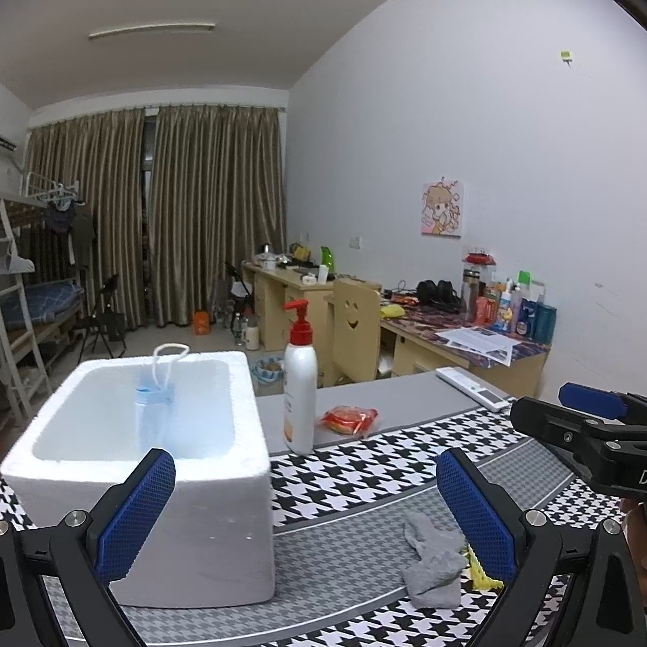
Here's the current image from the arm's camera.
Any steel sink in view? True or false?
False.
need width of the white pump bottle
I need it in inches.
Around 1.6 inches.
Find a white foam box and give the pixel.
(208,523)
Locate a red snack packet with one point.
(349,419)
